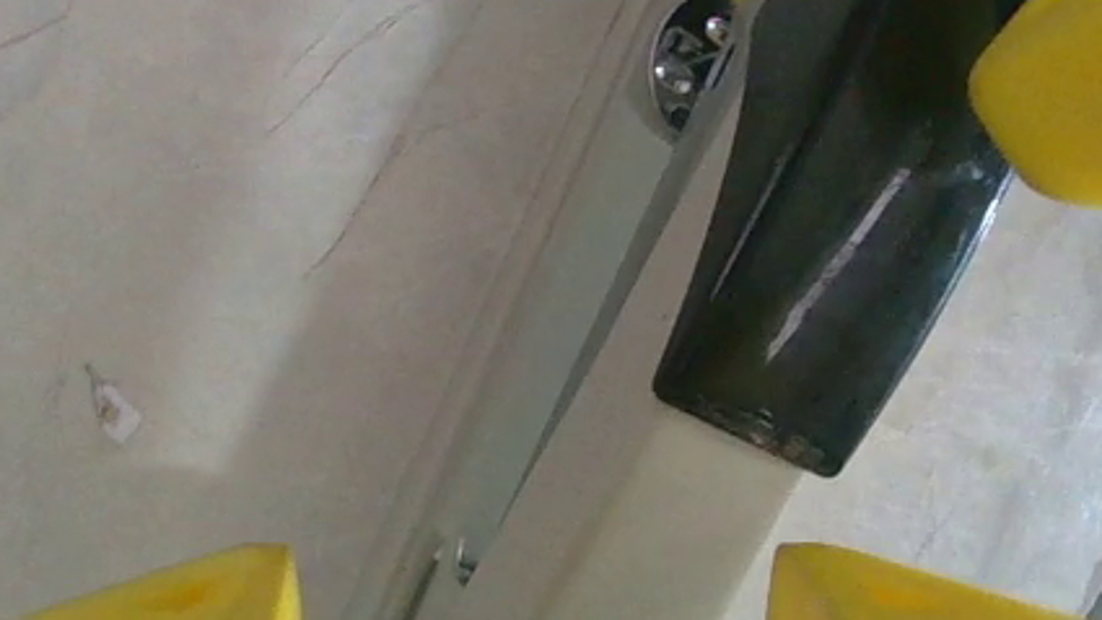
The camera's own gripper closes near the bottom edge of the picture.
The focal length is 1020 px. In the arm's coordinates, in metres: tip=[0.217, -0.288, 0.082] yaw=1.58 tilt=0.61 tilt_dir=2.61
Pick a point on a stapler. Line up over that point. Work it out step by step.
Stapler: pixel (833, 224)
Spot straight below the gripper: (388, 473)
Gap right in the image ≈ 0.033 m
Gap up in the image ≈ 0.035 m
Image right, in the arm's axes = (cos(yaw), sin(yaw)) = (cos(1.58), sin(1.58)) = (-0.009, 1.000)
Image up, in the arm's axes = (-sin(yaw), cos(yaw)) = (-1.000, -0.009)
Move = gap right × image right + gap up × image up = 0.033 × (-0.009, 1.000) + 0.035 × (-1.000, -0.009) = (-0.035, 0.033) m
Goal = tip + move = (0.217, -0.288) + (-0.035, 0.033) = (0.182, -0.255) m
Length of the move = √((-0.035)² + 0.033²) = 0.048 m
Lined up before moving (within 0.02 m)? 0.048 ≥ 0.02, so no
